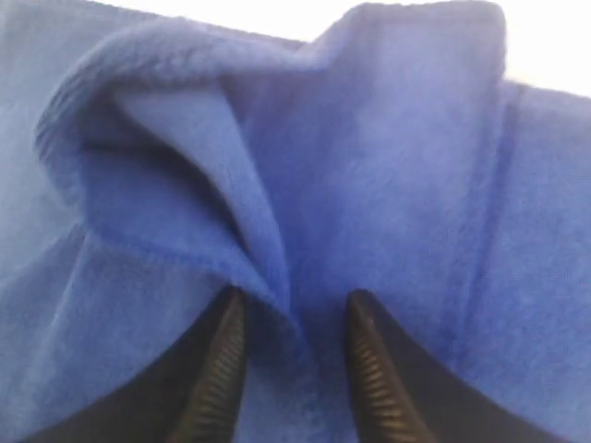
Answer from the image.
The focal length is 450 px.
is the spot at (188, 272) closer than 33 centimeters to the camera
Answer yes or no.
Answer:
Yes
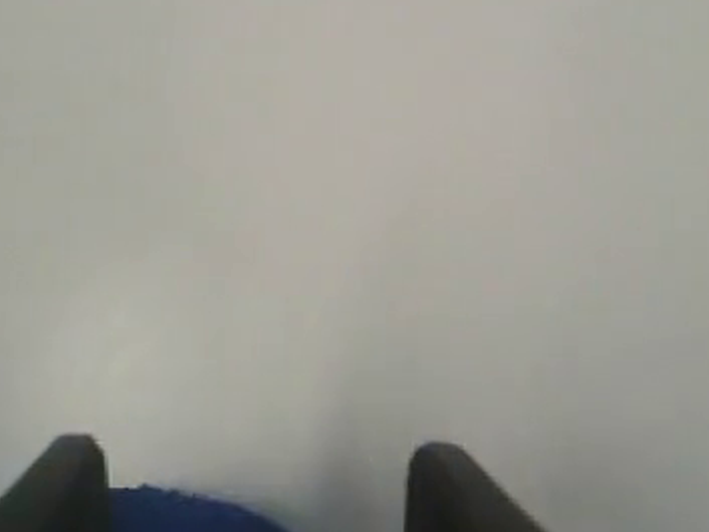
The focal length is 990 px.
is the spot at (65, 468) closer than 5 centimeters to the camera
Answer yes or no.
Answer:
No
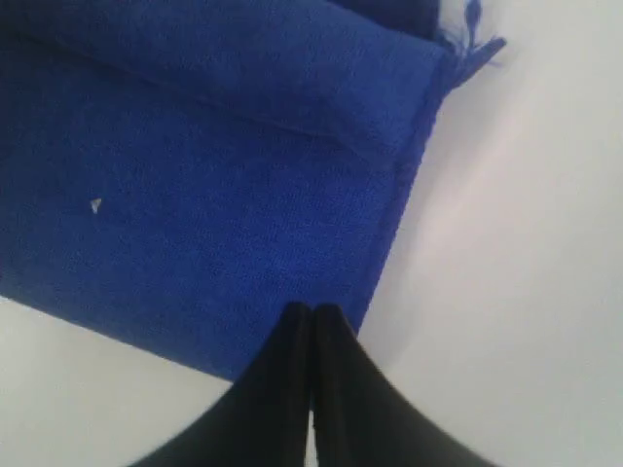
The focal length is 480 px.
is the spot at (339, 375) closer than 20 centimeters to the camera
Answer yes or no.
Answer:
Yes
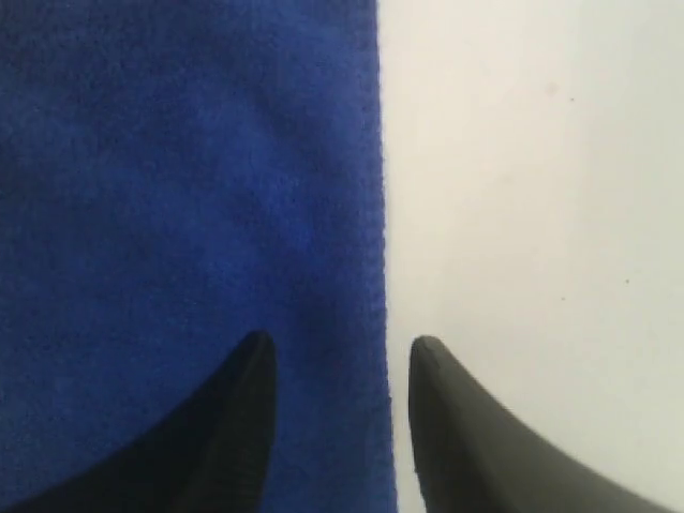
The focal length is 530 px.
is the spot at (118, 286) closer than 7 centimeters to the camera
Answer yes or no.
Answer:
No
